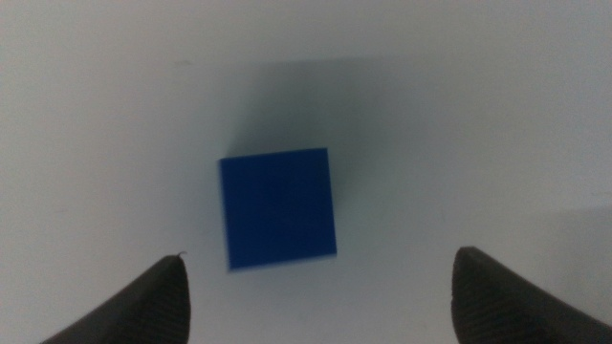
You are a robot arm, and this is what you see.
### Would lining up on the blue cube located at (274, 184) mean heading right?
nope

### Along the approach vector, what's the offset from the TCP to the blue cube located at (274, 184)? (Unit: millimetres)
88

